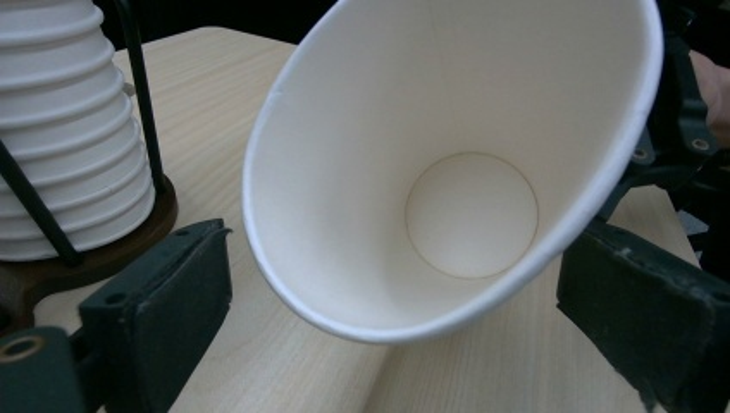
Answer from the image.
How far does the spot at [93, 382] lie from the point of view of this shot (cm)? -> 5.6 centimetres
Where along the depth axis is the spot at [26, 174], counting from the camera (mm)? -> 153 millimetres
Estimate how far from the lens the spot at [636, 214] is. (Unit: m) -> 0.302 metres
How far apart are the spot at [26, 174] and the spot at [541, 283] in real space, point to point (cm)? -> 26.5 centimetres
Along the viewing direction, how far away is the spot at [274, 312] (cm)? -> 18.8 centimetres
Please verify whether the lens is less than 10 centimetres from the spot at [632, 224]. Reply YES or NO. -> NO
